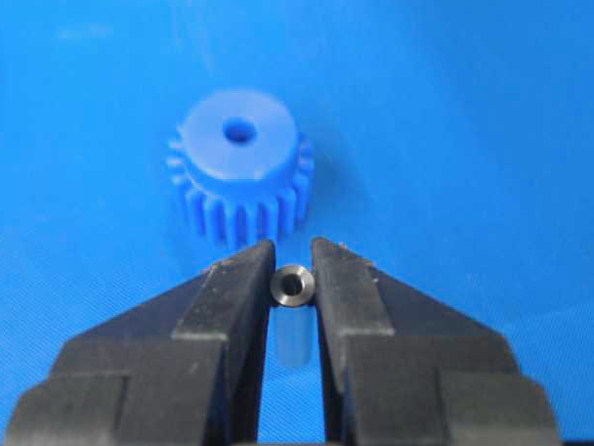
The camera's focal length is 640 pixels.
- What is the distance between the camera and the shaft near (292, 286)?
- About 152 mm.
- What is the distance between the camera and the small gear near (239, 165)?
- About 257 mm.
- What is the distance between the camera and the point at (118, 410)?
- About 68 mm.
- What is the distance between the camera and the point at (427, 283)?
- About 280 mm.
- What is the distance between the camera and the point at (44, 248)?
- About 279 mm.
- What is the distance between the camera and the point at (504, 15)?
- About 378 mm.
